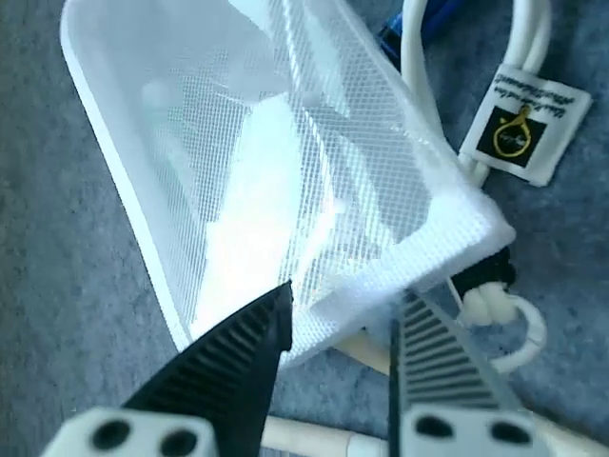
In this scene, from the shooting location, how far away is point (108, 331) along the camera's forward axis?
0.258 metres

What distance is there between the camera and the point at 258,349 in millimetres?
103

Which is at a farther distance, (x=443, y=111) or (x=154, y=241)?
(x=154, y=241)

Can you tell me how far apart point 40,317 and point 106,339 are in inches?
3.03

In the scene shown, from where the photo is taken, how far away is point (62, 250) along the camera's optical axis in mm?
284

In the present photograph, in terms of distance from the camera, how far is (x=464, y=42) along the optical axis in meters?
0.146

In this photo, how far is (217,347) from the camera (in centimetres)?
10.1

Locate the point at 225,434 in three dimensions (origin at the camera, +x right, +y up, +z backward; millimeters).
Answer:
(-15, -39, -81)

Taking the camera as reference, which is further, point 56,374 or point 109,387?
point 56,374

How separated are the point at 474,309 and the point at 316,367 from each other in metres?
0.074

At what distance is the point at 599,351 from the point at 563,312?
14 millimetres

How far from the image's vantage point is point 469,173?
144 millimetres

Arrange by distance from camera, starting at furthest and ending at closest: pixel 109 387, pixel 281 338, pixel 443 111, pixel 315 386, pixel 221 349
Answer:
pixel 109 387 → pixel 315 386 → pixel 443 111 → pixel 281 338 → pixel 221 349

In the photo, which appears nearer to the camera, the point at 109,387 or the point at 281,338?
the point at 281,338

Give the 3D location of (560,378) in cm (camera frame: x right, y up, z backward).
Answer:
(7.9, -4.6, -13.3)

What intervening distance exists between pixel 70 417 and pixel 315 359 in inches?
7.86

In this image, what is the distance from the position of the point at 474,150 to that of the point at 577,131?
1.14 inches

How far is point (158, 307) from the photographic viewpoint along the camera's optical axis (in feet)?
0.765

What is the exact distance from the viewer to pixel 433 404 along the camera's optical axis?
3.15 inches

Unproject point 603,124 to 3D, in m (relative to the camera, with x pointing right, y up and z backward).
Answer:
(0.088, 0.030, -0.126)

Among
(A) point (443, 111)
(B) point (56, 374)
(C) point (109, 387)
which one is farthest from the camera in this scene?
(B) point (56, 374)

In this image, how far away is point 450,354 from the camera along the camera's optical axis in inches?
3.70

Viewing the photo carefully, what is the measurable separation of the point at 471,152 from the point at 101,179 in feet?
0.696
